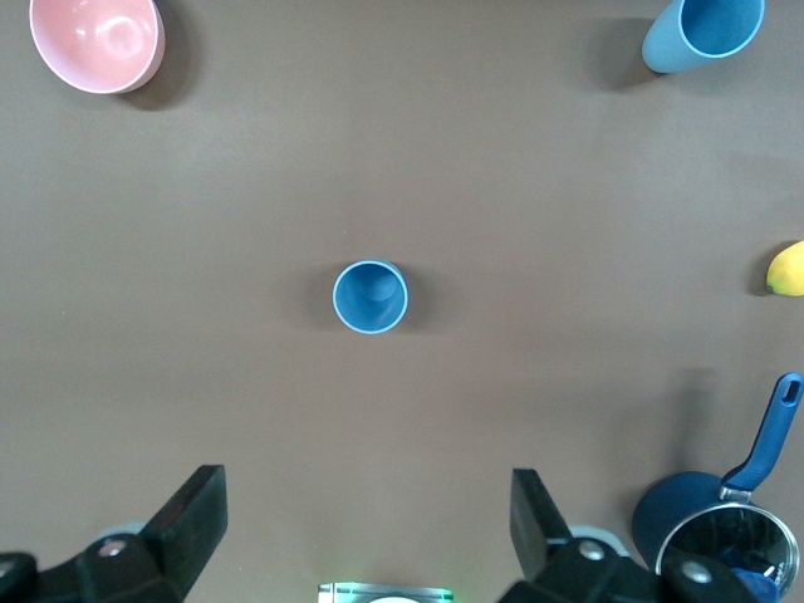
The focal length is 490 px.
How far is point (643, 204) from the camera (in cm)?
58.6
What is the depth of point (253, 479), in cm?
67.8
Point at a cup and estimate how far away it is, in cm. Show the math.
Location: (680, 49)
Edge pixels: (646, 36), (754, 36)
Apparent size = 754 - 646 = 108 px
Real size ≈ 10.3 cm
Distance = focal length × real size / apparent size = 490 × 10.3 / 108 = 46.7 cm
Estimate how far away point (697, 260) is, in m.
0.60
